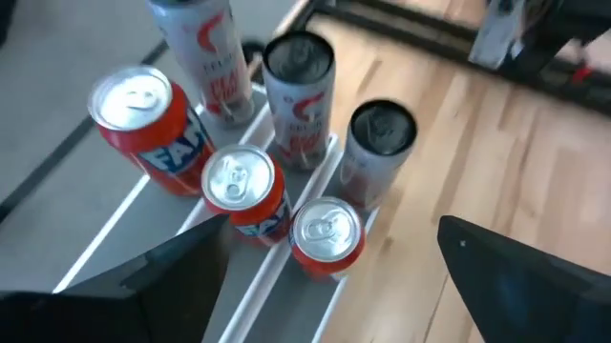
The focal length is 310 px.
At what distance from the camera does the surface at [243, 80] appear, in meters?
Answer: Approximately 0.295 m.
At what distance from the camera does the surface at [575, 244] appear, in meters?
Answer: Approximately 0.396 m.
At what distance from the camera does the surface at [246, 128] appear, in meters?
Answer: Approximately 0.341 m.
At what distance from the camera does the surface at [124, 82] appear, in meters?
Answer: Approximately 0.218 m.
At what distance from the camera does the surface at [389, 120] appear, in meters?
Answer: Approximately 0.252 m.
At what distance from the camera does the surface at [16, 37] appear, in meters?
Answer: Approximately 1.714 m.
how far away is the surface at [289, 35] from the camera in this shot
(in meters)
Answer: It's roughly 0.239 m from the lens.
